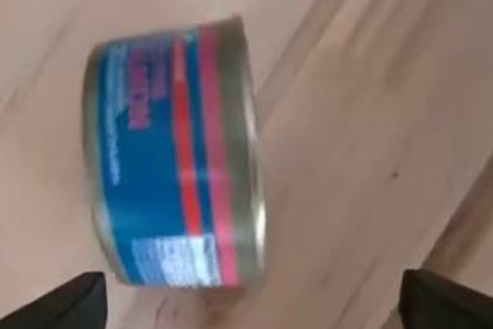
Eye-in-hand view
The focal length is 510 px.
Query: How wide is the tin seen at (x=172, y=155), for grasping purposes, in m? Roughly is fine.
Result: 0.04 m
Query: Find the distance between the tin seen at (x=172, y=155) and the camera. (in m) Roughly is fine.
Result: 0.12 m
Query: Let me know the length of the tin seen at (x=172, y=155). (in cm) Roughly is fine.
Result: 7 cm
